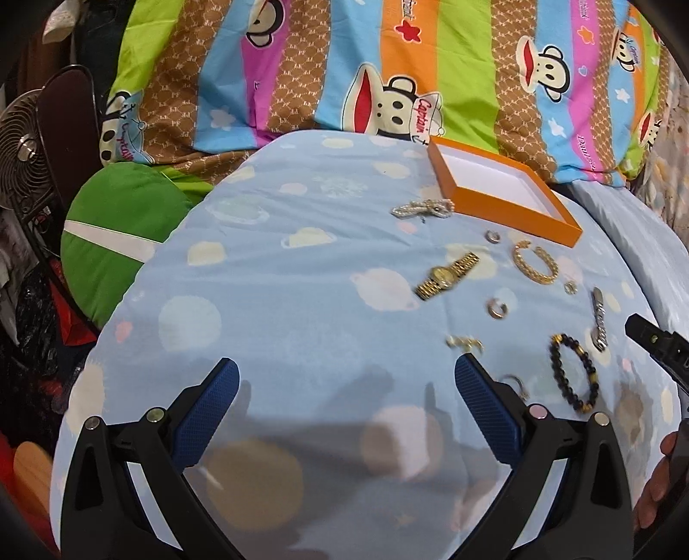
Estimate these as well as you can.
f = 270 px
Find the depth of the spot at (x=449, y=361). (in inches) 6.1 inches
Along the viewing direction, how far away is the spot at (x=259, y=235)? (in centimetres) 21.9 centimetres
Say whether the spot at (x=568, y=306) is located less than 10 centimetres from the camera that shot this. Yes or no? no
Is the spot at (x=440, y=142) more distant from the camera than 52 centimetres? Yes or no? no
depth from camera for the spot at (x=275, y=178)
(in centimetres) 29.0 centimetres
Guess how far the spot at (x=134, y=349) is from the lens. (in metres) 0.134 metres
